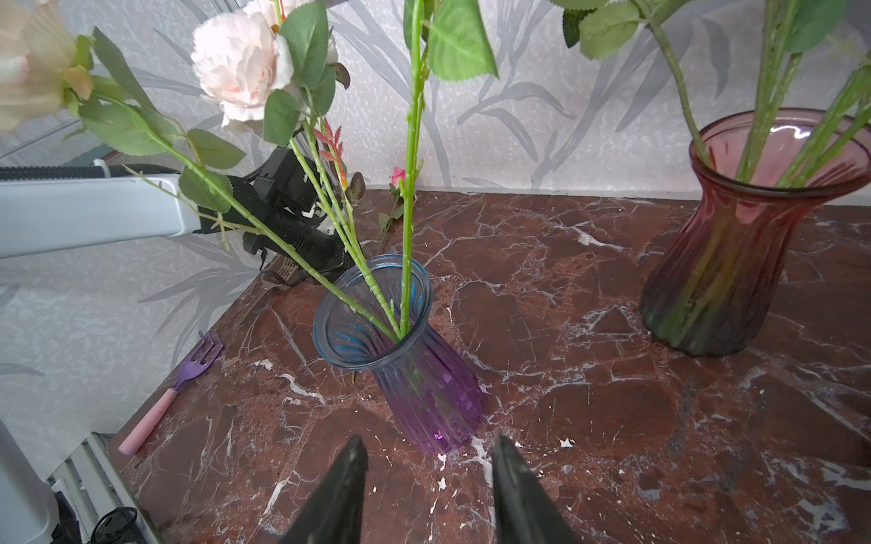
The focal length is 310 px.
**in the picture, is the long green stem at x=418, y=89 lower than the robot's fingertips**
no

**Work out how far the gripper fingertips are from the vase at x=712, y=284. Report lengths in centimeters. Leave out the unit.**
33.4

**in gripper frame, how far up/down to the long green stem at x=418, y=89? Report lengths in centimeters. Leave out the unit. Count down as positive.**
-9.7

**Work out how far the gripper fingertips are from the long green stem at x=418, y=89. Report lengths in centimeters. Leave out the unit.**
16.3

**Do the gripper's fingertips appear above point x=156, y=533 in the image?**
yes

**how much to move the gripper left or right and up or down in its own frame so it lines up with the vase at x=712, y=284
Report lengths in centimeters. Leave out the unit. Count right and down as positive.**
(27.2, 4.9)

